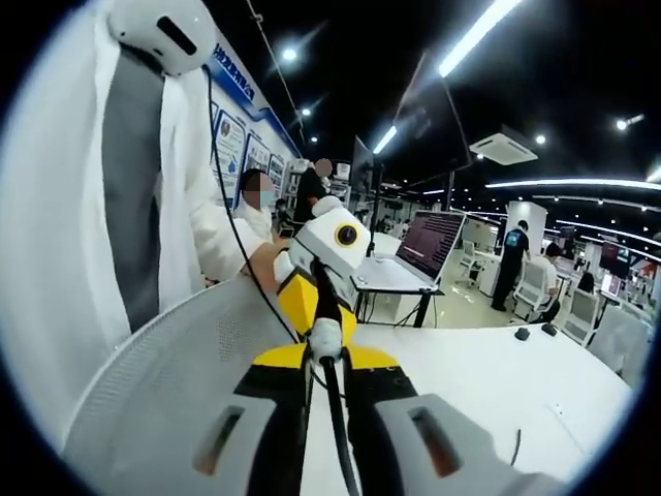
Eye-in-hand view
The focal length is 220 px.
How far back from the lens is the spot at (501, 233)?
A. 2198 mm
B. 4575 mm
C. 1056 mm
B. 4575 mm
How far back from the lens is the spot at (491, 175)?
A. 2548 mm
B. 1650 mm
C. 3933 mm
C. 3933 mm
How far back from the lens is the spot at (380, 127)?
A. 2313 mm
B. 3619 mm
B. 3619 mm
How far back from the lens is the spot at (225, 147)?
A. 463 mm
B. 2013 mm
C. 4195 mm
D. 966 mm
B. 2013 mm
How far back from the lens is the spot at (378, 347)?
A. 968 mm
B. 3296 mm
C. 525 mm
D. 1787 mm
C. 525 mm
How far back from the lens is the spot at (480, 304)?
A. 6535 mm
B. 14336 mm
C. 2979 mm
C. 2979 mm
